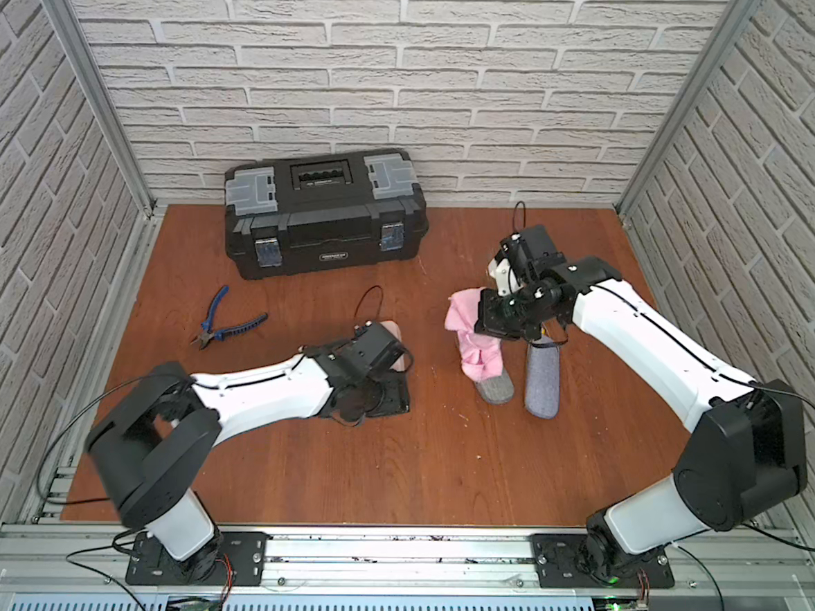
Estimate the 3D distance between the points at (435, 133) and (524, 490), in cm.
72.8
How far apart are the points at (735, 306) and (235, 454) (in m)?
0.92
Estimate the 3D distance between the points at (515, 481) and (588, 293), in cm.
42.2
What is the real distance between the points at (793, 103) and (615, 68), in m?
0.30
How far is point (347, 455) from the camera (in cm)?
85.8
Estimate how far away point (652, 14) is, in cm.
91.1
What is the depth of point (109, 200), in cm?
110.1
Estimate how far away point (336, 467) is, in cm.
84.7
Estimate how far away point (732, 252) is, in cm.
90.6
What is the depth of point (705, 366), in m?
0.48
